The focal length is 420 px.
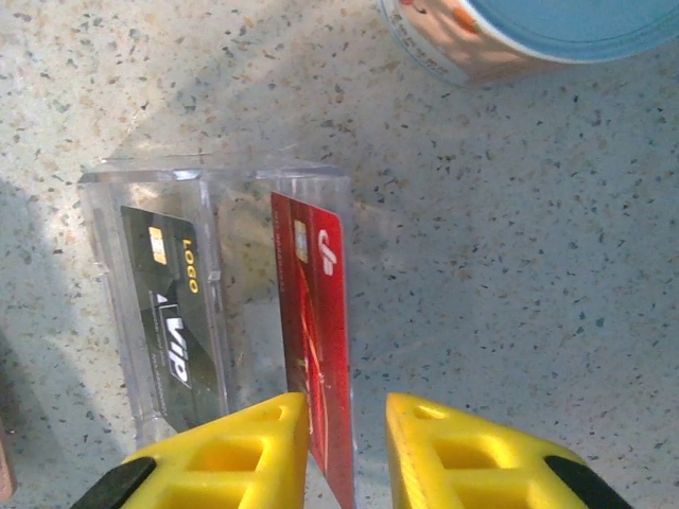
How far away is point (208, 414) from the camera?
13.0 centimetres

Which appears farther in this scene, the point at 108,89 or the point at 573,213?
the point at 573,213

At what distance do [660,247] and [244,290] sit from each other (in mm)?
168

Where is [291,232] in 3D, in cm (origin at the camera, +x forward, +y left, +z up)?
(12.4, 1.5, 0.8)

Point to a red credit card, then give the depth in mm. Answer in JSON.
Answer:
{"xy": [316, 318], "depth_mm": 109}

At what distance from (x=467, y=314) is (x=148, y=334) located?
0.123 metres

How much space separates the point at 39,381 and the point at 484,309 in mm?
184

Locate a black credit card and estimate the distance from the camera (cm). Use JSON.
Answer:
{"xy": [170, 309], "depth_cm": 12.9}

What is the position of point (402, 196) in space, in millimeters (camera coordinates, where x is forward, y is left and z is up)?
(154, -23, 23)

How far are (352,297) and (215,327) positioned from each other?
0.066 metres

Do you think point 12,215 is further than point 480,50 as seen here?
Yes

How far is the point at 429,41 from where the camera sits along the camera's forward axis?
0.116 meters

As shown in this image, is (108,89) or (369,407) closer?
(108,89)

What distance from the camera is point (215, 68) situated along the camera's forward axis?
0.138 m

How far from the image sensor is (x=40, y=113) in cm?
13.9

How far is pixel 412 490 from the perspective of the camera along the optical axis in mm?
62

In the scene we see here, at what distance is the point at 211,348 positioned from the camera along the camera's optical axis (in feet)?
0.382

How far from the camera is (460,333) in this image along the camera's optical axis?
172 mm

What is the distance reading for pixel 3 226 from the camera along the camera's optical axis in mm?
149
